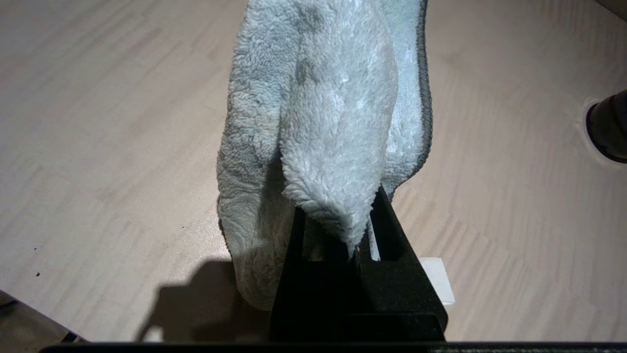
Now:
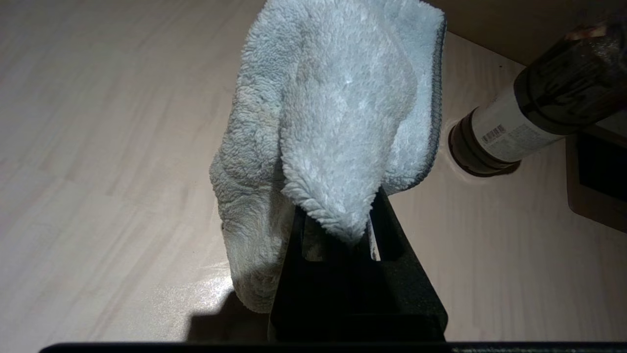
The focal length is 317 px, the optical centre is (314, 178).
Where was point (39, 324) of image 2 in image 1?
[189, 199]
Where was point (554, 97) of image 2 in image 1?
out of view
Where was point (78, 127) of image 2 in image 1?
[229, 29]
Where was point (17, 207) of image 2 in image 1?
[175, 92]
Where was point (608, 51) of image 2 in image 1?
out of view
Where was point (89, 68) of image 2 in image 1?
out of view
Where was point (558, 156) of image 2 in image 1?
out of view
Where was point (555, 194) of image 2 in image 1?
out of view
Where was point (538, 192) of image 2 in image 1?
out of view
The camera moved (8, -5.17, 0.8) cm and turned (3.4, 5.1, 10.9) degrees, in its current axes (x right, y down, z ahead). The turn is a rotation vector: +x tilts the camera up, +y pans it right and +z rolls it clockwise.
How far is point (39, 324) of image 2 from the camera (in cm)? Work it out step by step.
In image 1: (189, 199)
Lens distortion: small
Corrected for the turn = (189, 199) rotated by (-3.4, -5.1, -10.9) degrees = (163, 246)
Shift in x = 163 - 39 = 124 px
Pixels from centre = 163 - 314 = -151 px
Depth = (focal length * move right - pixels from centre * move ahead) / shift = (317 * 8 - (-151) * 0.8) / 124 = (2536 - (-120.8)) / 124 = 2656.8 / 124 = 21.4 cm
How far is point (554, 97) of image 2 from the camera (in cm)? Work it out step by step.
In image 1: out of view, so can't triangulate
Depth: about 22.6 cm
